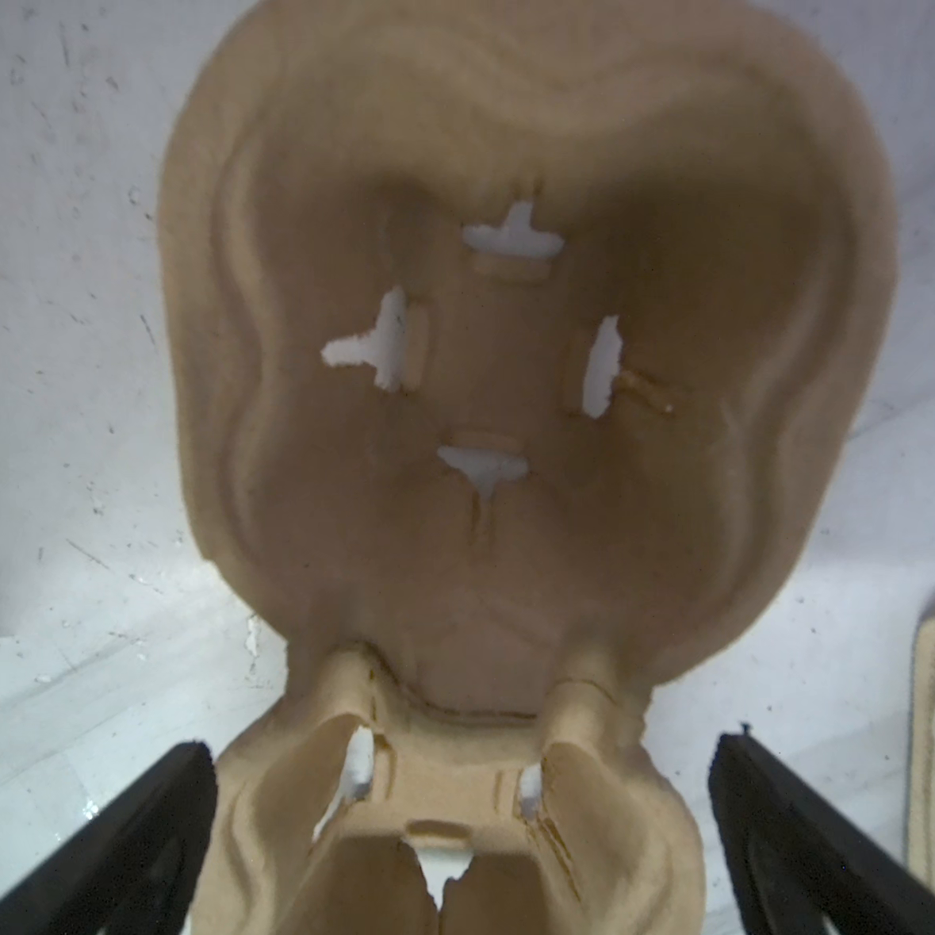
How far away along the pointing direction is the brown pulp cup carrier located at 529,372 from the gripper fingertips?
2.3 inches
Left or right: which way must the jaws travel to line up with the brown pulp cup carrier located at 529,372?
right
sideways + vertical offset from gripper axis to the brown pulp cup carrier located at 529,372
right 0.7 inches, then up 1.9 inches
